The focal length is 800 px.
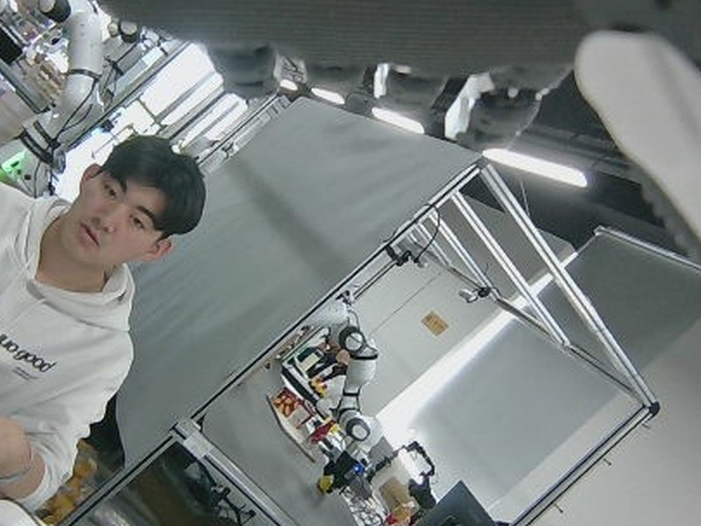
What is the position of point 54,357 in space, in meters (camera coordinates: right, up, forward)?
(-0.516, -0.165, 1.389)

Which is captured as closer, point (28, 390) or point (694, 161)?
point (694, 161)

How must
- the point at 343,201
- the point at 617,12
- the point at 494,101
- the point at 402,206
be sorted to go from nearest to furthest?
the point at 617,12 < the point at 494,101 < the point at 402,206 < the point at 343,201

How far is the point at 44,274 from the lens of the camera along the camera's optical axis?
1.403 meters

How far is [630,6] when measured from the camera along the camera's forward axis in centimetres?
8.6

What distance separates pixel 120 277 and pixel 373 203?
139.4cm

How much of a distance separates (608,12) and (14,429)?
1.198 meters

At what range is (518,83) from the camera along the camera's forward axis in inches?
6.30

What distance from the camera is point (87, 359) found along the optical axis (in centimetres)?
141.4

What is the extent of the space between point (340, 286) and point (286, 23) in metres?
2.370

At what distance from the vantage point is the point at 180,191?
1415 mm

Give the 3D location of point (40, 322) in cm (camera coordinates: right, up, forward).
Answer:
(-53.9, -10.4, 138.6)

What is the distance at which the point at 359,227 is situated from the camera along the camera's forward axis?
268.8 centimetres

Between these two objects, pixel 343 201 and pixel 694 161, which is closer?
pixel 694 161

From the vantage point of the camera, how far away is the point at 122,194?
138.3 cm

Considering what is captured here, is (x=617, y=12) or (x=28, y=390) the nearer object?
(x=617, y=12)

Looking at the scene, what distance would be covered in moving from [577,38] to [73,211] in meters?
1.398

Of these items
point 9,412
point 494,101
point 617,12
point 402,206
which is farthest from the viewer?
point 402,206

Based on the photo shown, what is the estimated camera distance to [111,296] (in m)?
1.439

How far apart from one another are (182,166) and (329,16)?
1.368m

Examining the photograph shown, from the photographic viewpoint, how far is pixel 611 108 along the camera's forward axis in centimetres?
9.4

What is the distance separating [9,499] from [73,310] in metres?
0.335

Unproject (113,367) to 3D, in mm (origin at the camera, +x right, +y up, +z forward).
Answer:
(-431, -190, 1450)
